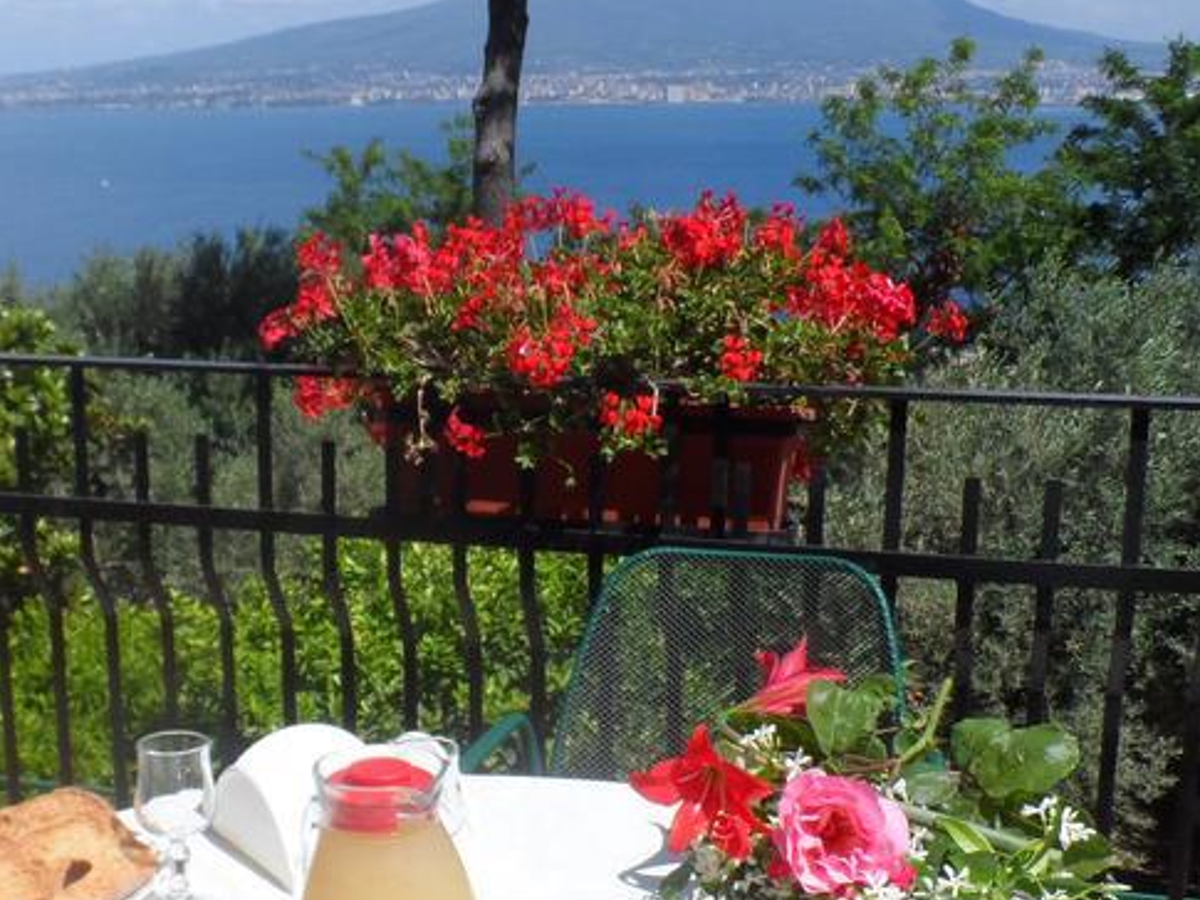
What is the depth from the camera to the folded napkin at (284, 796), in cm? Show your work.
Edge pixels: (329, 724), (262, 876)
Real span across the line of sight ≈ 18.8 cm
Span in the image = √((329 - 262)² + (876 - 724)²) = 166 px
Focal length ≈ 1650 px
Depth = focal length × real span / span in the image = 1650 × 18.8 / 166 = 186.9 cm
